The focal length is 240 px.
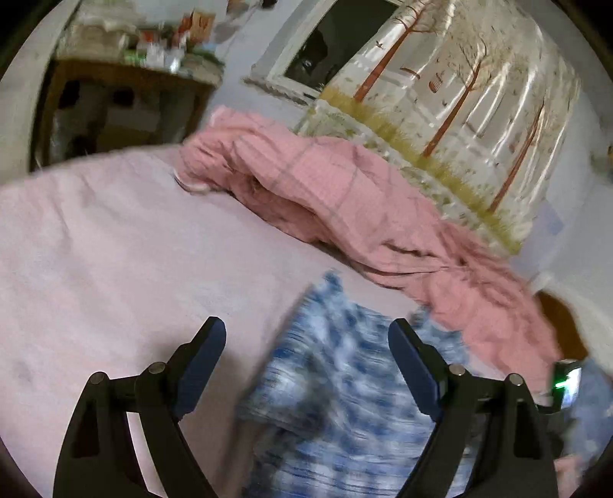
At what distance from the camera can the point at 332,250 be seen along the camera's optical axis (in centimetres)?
54.9

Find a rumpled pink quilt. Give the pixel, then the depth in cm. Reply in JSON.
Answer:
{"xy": [345, 199], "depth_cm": 43.9}

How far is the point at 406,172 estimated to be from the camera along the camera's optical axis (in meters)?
1.008

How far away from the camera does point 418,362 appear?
0.255 ft

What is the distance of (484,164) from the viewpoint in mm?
824

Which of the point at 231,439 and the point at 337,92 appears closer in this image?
the point at 231,439

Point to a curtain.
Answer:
[479, 96]

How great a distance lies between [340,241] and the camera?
0.478 meters

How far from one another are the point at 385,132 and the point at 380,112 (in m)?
0.108

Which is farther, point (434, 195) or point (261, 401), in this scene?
point (434, 195)

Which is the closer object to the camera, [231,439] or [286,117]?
[231,439]

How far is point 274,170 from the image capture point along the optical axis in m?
0.405

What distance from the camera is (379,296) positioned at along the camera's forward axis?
1.590 feet

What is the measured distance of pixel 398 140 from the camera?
3.205 feet

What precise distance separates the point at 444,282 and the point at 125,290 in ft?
2.293

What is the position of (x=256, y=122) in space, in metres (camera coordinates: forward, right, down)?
(0.437, -0.105, -0.284)

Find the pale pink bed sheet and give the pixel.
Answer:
[96, 245]

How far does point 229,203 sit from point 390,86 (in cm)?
85.7

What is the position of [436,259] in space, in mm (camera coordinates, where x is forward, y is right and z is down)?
(601, 374, 11)

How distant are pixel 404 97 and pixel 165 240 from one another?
3.376 feet
